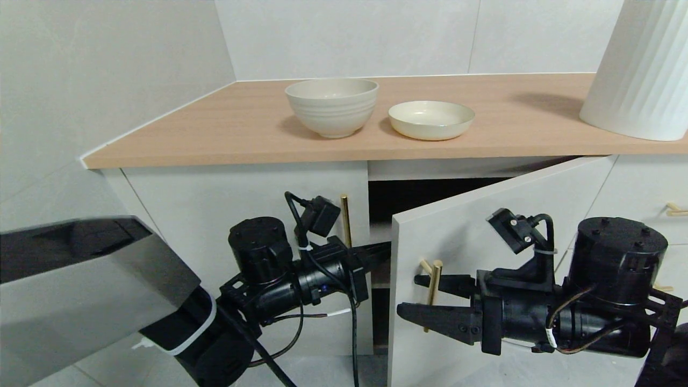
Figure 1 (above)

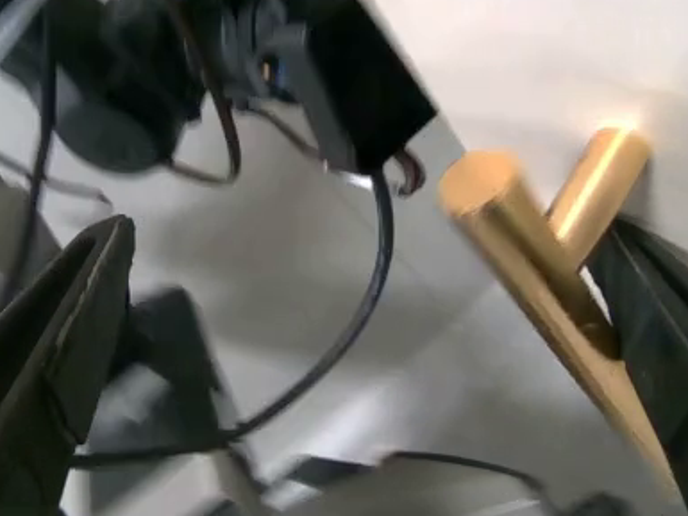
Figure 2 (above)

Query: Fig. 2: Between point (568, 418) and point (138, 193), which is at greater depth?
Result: Point (568, 418)
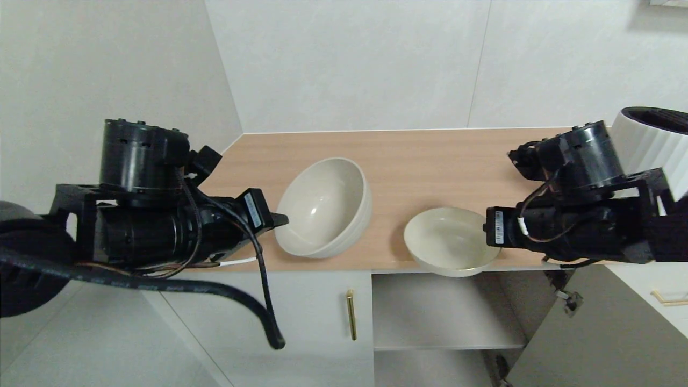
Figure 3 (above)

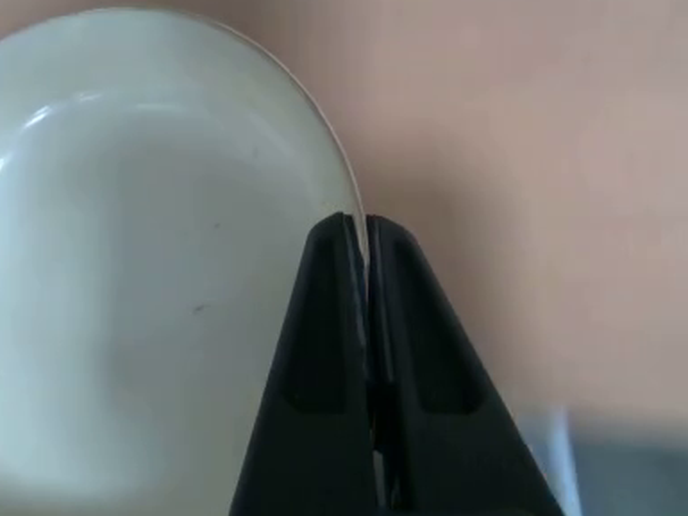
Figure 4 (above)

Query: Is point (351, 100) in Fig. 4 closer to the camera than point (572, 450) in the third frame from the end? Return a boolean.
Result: True
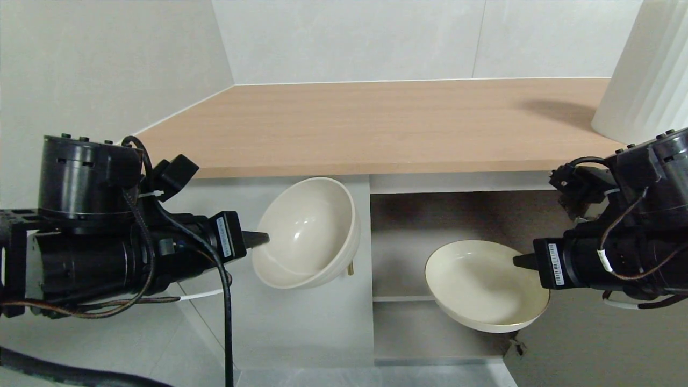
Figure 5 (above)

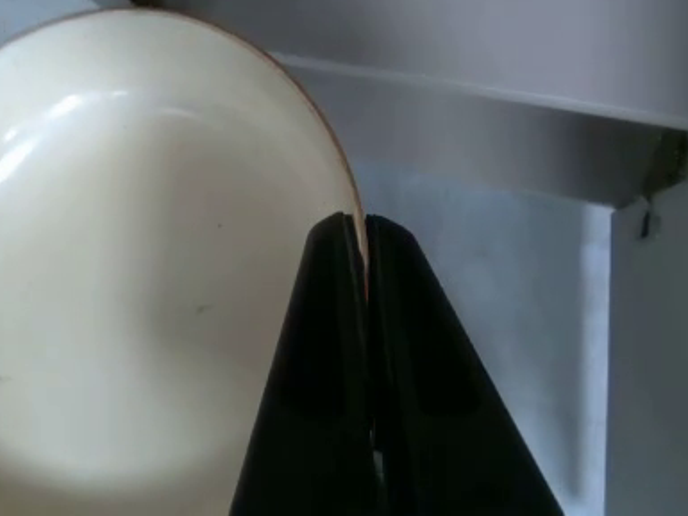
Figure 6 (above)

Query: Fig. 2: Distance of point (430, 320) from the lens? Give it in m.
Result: Approx. 0.887 meters
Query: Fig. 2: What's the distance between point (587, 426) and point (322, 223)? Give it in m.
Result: Approx. 0.410 meters
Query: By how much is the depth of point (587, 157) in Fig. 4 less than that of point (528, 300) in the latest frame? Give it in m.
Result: 0.553 meters
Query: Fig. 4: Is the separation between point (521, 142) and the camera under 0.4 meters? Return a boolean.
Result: True
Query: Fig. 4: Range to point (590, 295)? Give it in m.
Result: Approx. 0.161 meters
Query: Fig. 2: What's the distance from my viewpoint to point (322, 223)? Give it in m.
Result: Approx. 0.705 meters
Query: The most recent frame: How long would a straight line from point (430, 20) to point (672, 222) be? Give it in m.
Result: Approx. 0.263 meters
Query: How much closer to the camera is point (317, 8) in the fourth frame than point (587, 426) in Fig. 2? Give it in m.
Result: 0.544 meters
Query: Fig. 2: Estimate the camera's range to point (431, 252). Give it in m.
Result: Approx. 0.790 meters
